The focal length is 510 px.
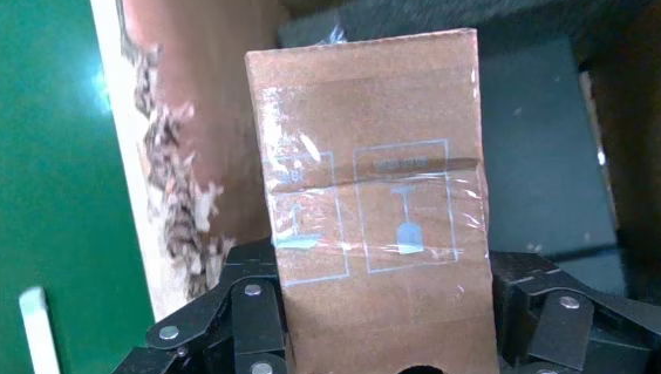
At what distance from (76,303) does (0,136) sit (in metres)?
0.179

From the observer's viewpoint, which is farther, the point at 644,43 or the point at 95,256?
the point at 95,256

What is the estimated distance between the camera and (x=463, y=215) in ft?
0.470

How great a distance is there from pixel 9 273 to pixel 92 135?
6.72 inches

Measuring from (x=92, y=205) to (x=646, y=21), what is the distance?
47.6cm

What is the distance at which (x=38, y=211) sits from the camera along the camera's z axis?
48.9 cm

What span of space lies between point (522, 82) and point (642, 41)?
8.4cm

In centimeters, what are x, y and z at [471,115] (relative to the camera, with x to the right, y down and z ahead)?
(3.9, -2.0, 14.3)

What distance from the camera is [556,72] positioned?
403 mm

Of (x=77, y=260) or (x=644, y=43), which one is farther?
(x=77, y=260)

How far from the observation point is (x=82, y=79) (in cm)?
47.1

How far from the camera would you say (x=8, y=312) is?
1.650 ft

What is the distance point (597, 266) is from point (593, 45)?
0.175 meters

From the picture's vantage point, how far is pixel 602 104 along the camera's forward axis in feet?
1.448

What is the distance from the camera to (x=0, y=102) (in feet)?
1.621

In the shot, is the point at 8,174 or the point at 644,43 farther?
the point at 8,174

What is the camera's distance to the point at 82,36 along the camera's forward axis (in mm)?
469

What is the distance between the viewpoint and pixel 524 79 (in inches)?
16.06

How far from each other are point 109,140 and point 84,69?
6.8 centimetres

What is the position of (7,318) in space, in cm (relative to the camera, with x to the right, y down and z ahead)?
(-32.8, 13.3, 50.4)

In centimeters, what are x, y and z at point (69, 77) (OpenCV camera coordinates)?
(-24.1, -10.0, 47.4)
